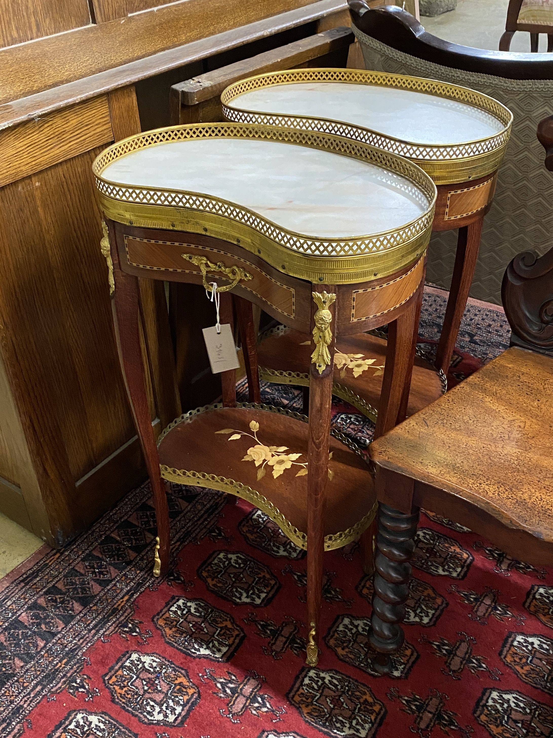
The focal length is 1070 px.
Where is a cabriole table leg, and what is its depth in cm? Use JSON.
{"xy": [317, 459], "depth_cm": 144.6}
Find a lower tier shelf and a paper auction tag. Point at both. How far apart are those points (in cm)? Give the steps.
Lower tier shelf: at (269, 468), depth ~ 169.4 cm
Paper auction tag: at (221, 348), depth ~ 154.2 cm
Gap across the image ~ 19.9 cm
Depth gap = 169.4 - 154.2 = 15.2 cm
Distance = sqrt(gap across the image**2 + depth gap**2) = sqrt(19.9**2 + 15.2**2) = 25.0 cm
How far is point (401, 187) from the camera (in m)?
1.443
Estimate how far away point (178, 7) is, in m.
1.772
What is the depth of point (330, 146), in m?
1.549
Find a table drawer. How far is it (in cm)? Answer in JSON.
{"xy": [215, 258], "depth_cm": 142.2}
